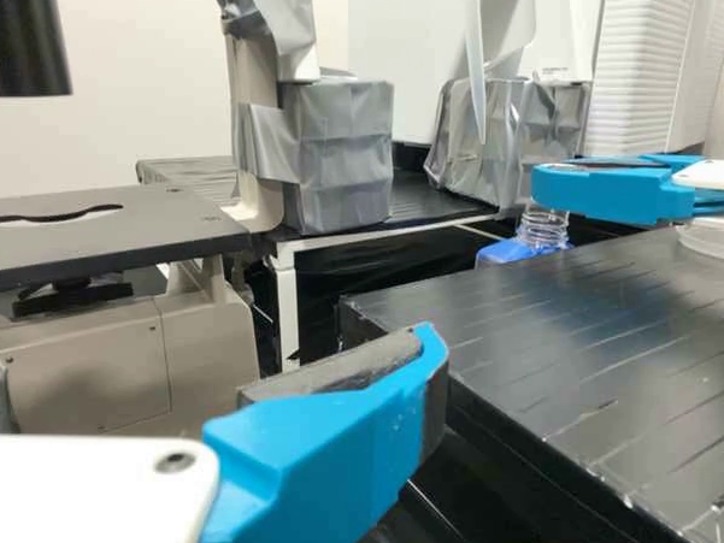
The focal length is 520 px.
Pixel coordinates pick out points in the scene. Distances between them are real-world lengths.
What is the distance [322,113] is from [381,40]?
362mm

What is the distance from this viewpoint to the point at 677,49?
54.2 cm

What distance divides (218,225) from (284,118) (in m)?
0.10

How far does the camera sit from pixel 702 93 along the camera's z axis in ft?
2.13

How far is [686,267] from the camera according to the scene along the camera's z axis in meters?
0.34

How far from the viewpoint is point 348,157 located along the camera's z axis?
0.40 meters

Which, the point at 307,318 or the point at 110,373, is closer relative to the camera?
the point at 110,373

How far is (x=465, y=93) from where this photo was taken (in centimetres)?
51.6

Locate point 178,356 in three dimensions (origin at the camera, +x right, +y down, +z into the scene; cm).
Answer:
(-12.4, 5.8, 35.9)

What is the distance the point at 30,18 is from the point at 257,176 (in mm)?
154

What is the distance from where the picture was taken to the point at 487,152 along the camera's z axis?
487 millimetres

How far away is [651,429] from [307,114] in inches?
11.44

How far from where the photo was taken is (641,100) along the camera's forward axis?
0.52 metres

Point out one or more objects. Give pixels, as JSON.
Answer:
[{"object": "clear bottle", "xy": [542, 228]}]

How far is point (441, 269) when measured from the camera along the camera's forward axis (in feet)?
2.68

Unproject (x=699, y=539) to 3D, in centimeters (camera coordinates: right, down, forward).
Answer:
(8.8, 7.1, 13.8)

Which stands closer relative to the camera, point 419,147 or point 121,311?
point 121,311
